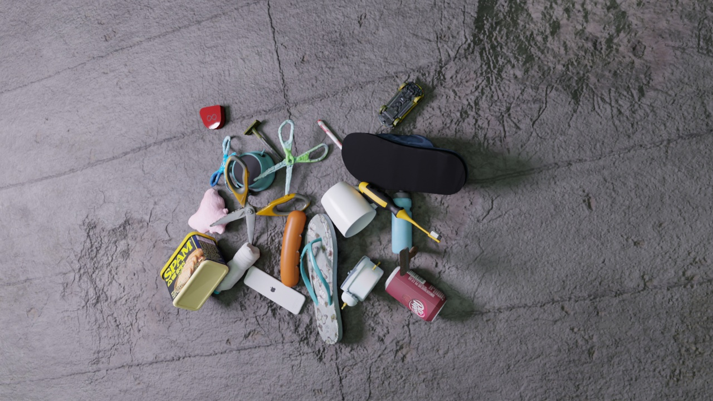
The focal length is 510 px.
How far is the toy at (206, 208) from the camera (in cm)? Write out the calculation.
Edge pixels: (216, 189), (192, 228)
True span across the view ≈ 10.1 cm
Span in pixels = √((216 − 192)² + (228 − 189)²) = 46 px
Depth = focal length × true span / span in pixels = 510 × 10.1 / 46 = 112.0 cm
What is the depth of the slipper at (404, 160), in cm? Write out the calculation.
Edge pixels: (341, 152), (466, 180)
True span across the view ≈ 25.2 cm
Span in pixels = √((466 − 341)² + (180 − 152)²) = 128 px
Depth = focal length × true span / span in pixels = 510 × 25.2 / 128 = 100.4 cm
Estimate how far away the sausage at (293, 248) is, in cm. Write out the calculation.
Edge pixels: (296, 210), (287, 286)
True span across the view ≈ 16.1 cm
Span in pixels = √((296 − 287)² + (286 − 210)²) = 77 px
Depth = focal length × true span / span in pixels = 510 × 16.1 / 77 = 106.6 cm
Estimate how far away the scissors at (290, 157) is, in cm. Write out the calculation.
Edge pixels: (290, 119), (261, 181)
True span across the view ≈ 14.3 cm
Span in pixels = √((290 − 261)² + (181 − 119)²) = 68 px
Depth = focal length × true span / span in pixels = 510 × 14.3 / 68 = 107.2 cm
